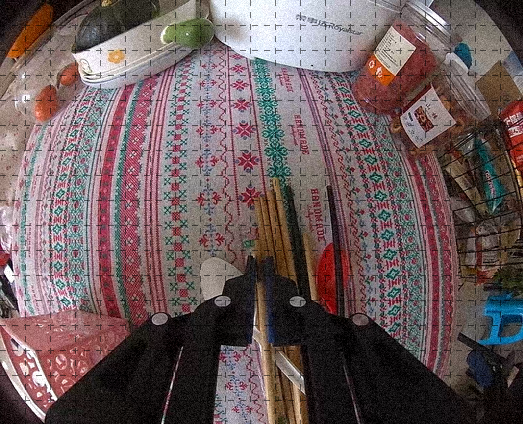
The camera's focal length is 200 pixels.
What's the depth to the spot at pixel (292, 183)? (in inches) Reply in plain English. 6.0 inches, roughly.
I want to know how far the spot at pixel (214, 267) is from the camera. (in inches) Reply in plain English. That's 5.2 inches.
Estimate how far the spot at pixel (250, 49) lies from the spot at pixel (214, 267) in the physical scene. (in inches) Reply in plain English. 8.1 inches
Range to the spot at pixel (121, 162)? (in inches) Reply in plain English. It's roughly 5.5 inches from the lens.
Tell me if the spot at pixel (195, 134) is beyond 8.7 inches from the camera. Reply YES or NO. NO
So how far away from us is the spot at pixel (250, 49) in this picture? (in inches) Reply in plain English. It's roughly 6.1 inches from the lens.
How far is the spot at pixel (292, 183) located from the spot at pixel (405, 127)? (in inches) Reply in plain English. They're about 5.4 inches apart.
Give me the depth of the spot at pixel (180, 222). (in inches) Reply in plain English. About 5.4 inches.
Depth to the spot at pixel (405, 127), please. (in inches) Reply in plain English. Roughly 5.9 inches from the viewpoint.
